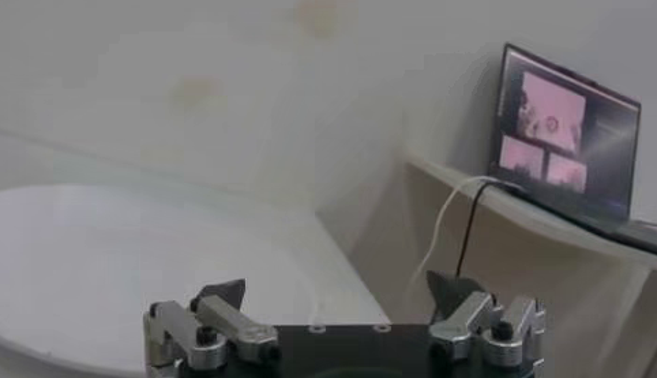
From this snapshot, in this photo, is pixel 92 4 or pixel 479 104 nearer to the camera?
pixel 92 4

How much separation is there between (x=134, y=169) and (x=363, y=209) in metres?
0.407

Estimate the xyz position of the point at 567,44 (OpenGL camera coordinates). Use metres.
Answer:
(0.462, 0.279, -0.868)

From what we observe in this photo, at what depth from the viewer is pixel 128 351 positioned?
0.990 feet

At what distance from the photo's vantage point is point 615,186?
88.8cm

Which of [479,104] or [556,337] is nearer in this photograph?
[479,104]

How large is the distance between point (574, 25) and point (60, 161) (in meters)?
0.926

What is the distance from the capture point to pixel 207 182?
75.6cm

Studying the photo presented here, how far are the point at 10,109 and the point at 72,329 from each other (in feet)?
1.642

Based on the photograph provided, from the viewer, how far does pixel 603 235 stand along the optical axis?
56.6 cm

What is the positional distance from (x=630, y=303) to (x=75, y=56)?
1258 millimetres

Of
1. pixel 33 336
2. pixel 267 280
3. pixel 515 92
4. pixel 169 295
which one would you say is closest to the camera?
pixel 33 336

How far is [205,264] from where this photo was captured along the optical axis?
0.469 metres

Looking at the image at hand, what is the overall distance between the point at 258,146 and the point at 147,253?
0.350 metres

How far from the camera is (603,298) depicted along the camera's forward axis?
1.045 metres

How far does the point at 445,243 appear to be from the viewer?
0.860 metres

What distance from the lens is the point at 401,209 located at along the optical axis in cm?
87.1

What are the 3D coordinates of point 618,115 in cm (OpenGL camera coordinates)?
(58.1, 14.8, -90.6)

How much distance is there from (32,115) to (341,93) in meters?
0.485

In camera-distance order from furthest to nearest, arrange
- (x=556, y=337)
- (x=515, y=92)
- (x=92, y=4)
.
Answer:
(x=556, y=337)
(x=515, y=92)
(x=92, y=4)

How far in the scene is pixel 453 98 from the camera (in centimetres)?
83.7

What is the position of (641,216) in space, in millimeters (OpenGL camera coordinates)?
(708, -62, -1025)

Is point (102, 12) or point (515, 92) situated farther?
point (515, 92)
